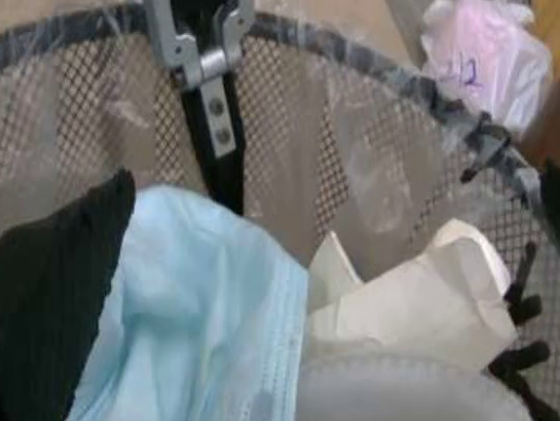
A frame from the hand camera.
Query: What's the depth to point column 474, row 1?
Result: About 46.7 in from the camera.
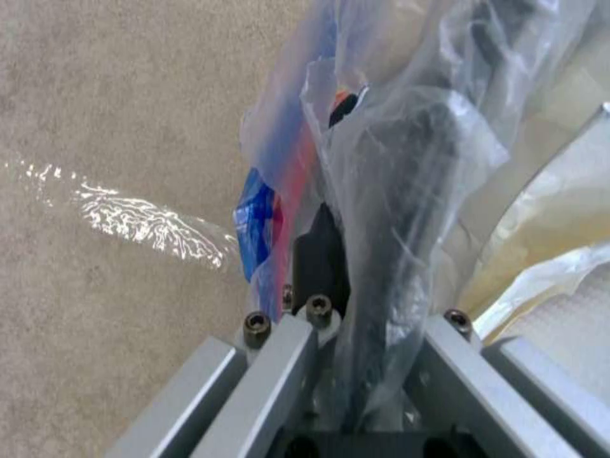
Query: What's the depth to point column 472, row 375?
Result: About 2.8 in from the camera.
